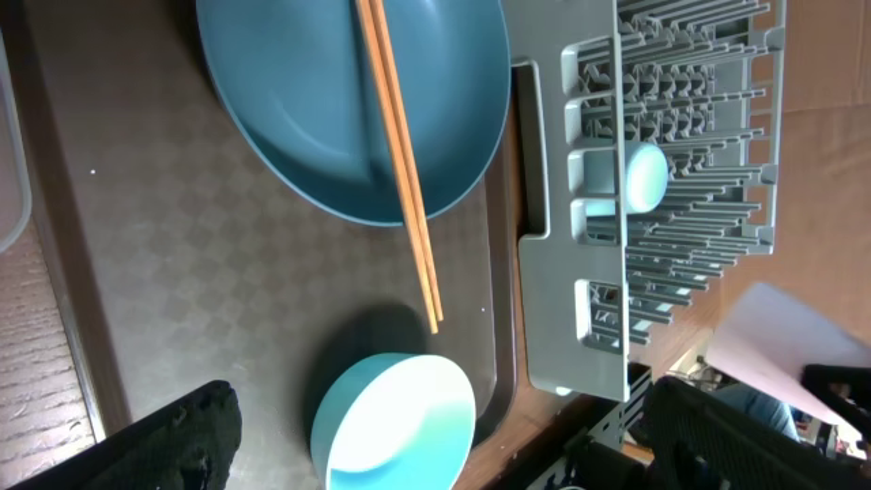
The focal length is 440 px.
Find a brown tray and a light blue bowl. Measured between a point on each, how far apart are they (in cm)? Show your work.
Brown tray: at (222, 285), depth ≈ 24.3 cm
Light blue bowl: at (282, 45), depth ≈ 25.1 cm
Gap across the image ≈ 13.9 cm
Depth gap = 25.1 - 24.3 = 0.8 cm
Straight-line distance = sqrt(gap across the image^2 + depth gap^2) = sqrt(13.9^2 + 0.8^2) = 13.9 cm
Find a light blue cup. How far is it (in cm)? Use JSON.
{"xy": [395, 419], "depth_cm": 33.3}
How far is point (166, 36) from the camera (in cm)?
21.4
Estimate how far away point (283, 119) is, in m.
0.256
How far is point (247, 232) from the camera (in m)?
0.249
